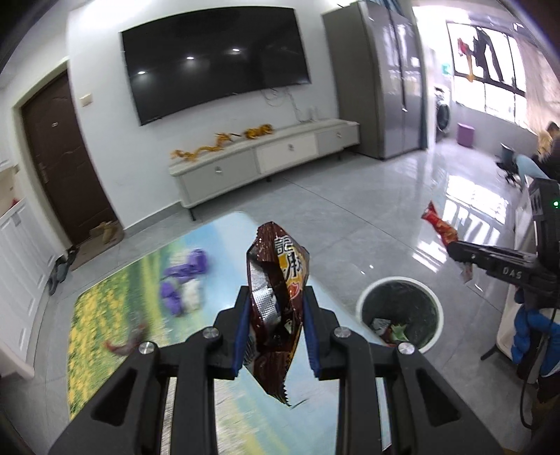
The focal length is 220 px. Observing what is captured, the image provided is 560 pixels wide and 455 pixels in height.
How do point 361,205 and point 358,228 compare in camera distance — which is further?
point 361,205

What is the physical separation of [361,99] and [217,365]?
2339mm

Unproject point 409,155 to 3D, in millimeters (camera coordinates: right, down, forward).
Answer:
(1559, -942, 2046)

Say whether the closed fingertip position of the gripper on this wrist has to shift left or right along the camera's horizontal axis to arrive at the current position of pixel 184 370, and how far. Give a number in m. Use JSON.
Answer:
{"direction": "left", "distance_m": 0.029}

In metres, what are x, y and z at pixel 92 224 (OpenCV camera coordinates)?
(-2.089, -0.128, 1.769)

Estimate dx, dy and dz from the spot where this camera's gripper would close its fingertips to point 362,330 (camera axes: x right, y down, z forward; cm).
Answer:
(12.1, 9.9, 13.6)

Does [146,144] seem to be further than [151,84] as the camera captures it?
Yes

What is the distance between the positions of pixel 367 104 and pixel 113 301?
92.09 inches

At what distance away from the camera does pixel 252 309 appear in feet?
0.346

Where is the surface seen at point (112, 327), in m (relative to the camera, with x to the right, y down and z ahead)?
(-0.346, 0.193, 0.325)

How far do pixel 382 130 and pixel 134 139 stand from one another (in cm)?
219.6

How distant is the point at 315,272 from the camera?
3.192ft

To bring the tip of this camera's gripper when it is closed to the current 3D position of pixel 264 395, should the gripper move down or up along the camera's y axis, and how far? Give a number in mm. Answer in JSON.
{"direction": "down", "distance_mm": 168}

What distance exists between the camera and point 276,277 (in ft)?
0.385

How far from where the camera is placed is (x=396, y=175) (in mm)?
1666

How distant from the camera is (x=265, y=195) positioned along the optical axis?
1688 mm

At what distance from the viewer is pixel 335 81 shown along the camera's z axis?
1.841 meters

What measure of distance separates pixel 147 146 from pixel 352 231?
5.246 feet

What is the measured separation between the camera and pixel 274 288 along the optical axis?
0.371 ft

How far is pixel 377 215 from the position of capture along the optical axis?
1245 mm

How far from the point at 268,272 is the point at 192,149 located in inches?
68.88

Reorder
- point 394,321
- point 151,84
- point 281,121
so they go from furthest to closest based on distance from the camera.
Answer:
point 281,121 → point 151,84 → point 394,321

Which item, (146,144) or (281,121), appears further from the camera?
(281,121)

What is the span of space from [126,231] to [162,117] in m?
1.018

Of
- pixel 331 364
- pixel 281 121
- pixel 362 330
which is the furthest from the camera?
pixel 281 121

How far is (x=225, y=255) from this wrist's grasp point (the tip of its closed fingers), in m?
0.335

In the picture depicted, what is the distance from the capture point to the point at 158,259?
48.1 centimetres
